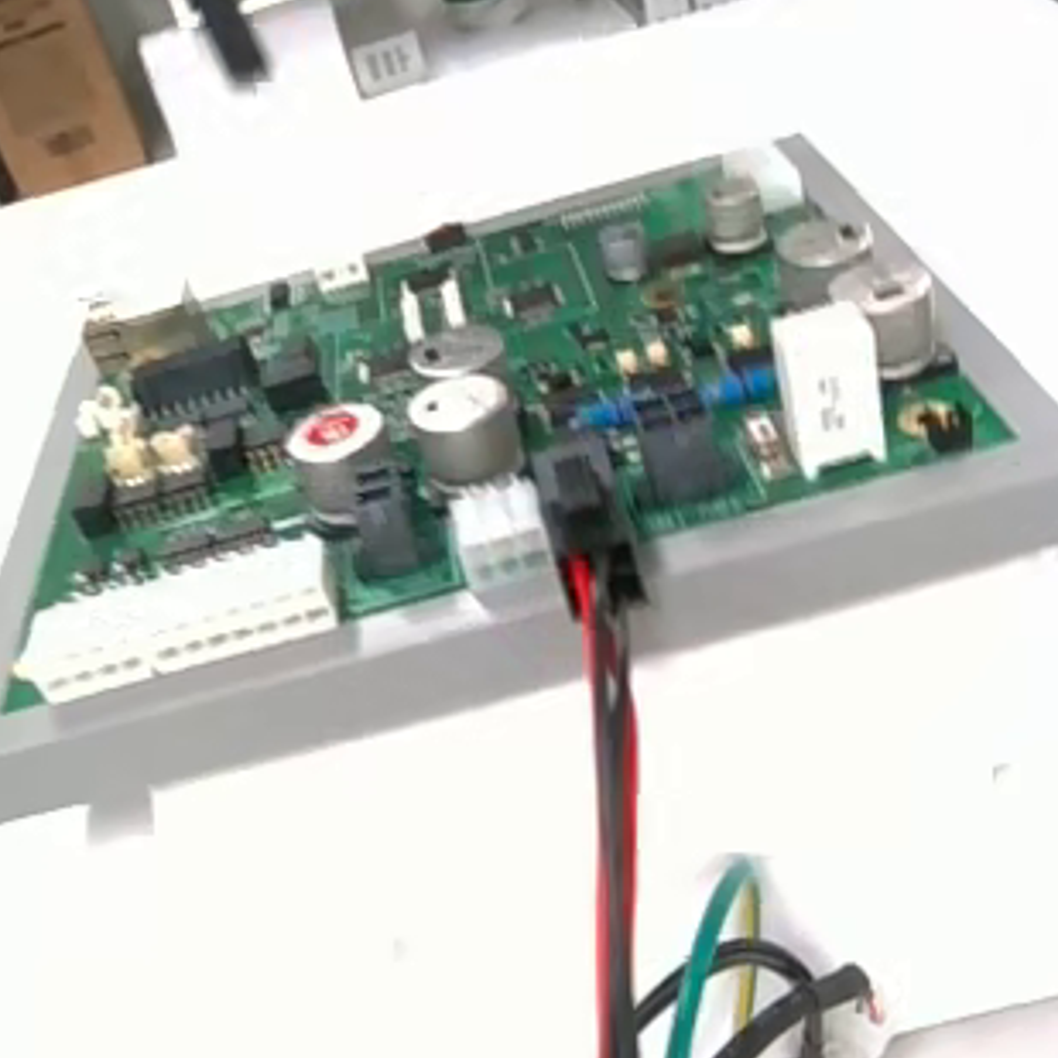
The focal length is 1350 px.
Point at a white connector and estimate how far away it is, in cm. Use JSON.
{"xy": [501, 532], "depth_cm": 22.1}
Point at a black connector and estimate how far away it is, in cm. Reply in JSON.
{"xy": [580, 501], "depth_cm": 22.2}
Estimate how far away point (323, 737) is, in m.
0.22
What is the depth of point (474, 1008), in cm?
32.5
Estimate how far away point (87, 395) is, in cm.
31.9
